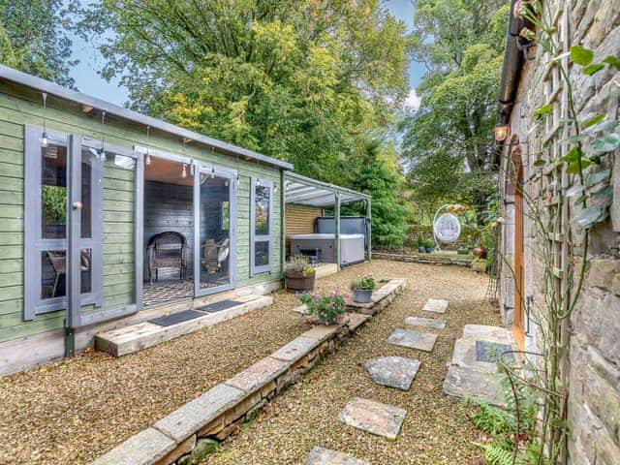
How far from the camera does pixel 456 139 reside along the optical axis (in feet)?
40.8

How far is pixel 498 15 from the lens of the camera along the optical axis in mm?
10484

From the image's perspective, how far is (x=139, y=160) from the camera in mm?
3854

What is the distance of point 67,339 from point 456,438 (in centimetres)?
373

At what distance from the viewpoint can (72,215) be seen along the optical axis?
3115 millimetres

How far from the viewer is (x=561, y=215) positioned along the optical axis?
1521mm

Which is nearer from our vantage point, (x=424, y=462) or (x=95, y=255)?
(x=424, y=462)

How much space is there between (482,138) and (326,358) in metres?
11.4

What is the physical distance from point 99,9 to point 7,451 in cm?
1353

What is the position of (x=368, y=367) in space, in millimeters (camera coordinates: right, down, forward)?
(616, 1421, 3199)

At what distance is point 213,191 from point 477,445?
4.53 m

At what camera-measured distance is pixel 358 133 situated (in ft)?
42.4

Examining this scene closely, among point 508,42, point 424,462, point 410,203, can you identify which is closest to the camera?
point 424,462

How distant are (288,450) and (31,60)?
1466 cm

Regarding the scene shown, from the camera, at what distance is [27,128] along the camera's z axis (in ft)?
9.53

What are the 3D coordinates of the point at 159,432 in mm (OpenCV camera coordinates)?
(-919, 1221, 1856)

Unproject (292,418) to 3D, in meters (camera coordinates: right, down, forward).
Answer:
(-0.14, 1.44, 2.35)

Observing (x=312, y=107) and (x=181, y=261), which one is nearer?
(x=181, y=261)

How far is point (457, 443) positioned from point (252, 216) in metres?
4.58

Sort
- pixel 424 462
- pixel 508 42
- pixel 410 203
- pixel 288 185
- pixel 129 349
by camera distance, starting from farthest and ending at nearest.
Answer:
pixel 410 203 > pixel 288 185 > pixel 129 349 > pixel 508 42 > pixel 424 462

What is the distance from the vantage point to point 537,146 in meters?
2.09

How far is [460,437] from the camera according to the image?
2127 millimetres

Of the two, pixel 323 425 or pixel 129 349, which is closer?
pixel 323 425
